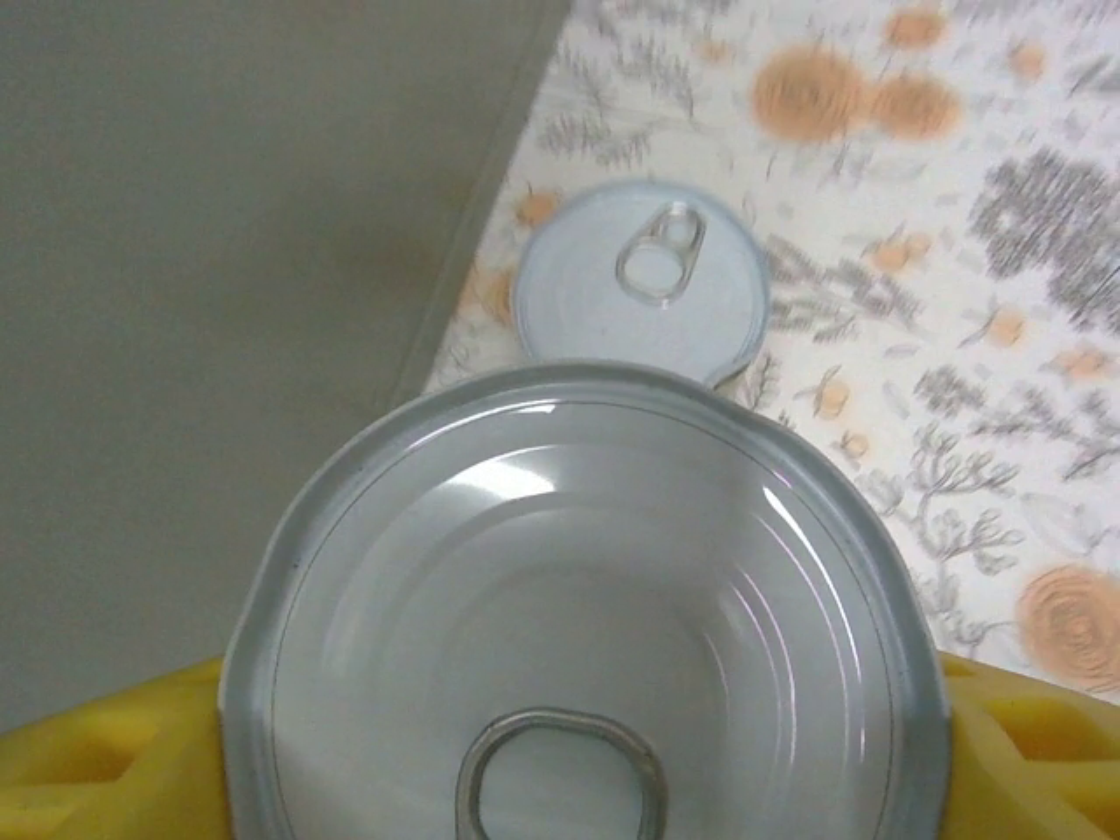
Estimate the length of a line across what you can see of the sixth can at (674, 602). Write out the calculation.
True size ≈ 7.0 cm
Edges: (249, 602), (916, 602)
Size in the image = 916 - 249 = 667 px
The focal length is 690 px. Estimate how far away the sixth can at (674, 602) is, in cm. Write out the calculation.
Distance = focal length * true size / size in the image = 690 * 7.0 / 667 = 7.2 cm
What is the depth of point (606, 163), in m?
0.28
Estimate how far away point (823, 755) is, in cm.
6.6
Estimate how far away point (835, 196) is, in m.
0.27
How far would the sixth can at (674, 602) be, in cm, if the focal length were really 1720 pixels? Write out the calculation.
Distance = focal length * true size / size in the image = 1720 * 7.0 / 667 = 18.1 cm
